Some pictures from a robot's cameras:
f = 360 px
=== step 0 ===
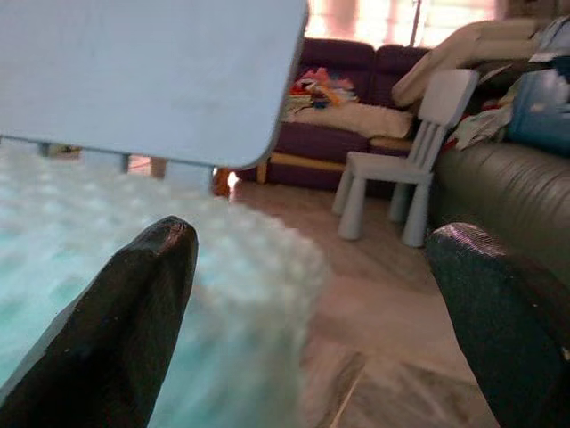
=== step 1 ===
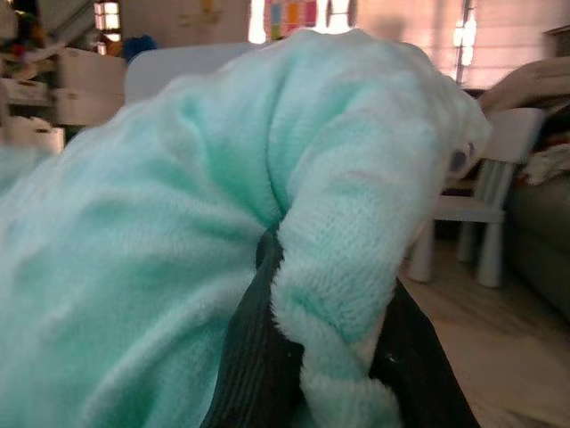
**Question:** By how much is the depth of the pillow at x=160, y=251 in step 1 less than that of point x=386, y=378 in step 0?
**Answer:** 70.3 centimetres

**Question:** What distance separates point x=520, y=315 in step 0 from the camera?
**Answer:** about 6.6 centimetres

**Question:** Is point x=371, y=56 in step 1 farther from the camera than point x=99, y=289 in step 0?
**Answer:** yep

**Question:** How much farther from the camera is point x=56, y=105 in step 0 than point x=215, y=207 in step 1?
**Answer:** 25.5 centimetres

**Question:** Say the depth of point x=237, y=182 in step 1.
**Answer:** about 10.4 centimetres

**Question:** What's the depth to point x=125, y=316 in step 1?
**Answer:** about 7.7 centimetres

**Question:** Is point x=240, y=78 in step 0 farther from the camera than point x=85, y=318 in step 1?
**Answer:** yep

